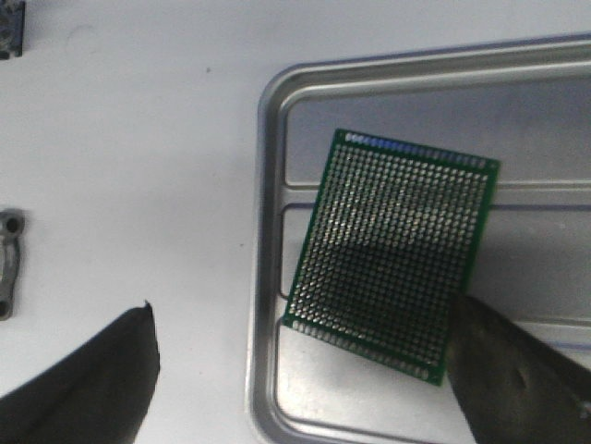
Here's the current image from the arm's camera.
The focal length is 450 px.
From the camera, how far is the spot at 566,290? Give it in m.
It's roughly 0.15 metres from the lens.
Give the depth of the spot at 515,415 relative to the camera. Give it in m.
Roughly 0.08 metres from the viewpoint.
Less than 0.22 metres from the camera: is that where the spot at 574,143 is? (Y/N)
Y
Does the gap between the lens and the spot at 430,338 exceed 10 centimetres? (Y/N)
Y
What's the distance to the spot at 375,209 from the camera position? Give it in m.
Approximately 0.17 metres.
